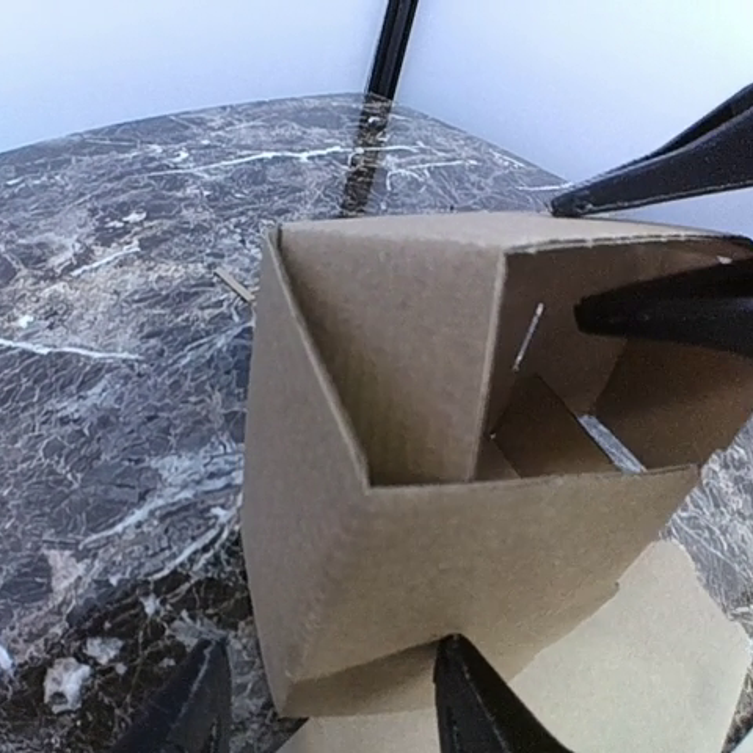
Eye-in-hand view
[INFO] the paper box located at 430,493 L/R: right
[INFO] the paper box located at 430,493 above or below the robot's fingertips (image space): above
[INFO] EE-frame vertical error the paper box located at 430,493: 4.9 cm up
